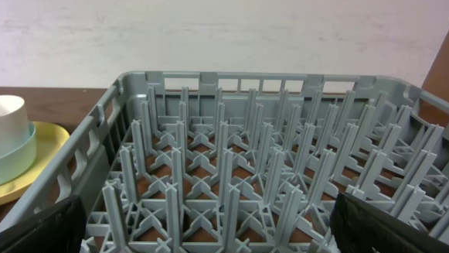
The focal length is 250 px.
Q: How far is the plate seen at (52,135) from my fingertips in centimetres? Leave out the unit.
A: 41
Q: How far is the large grey plastic rack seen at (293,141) from my fingertips in centimetres? Leave out the unit.
A: 33
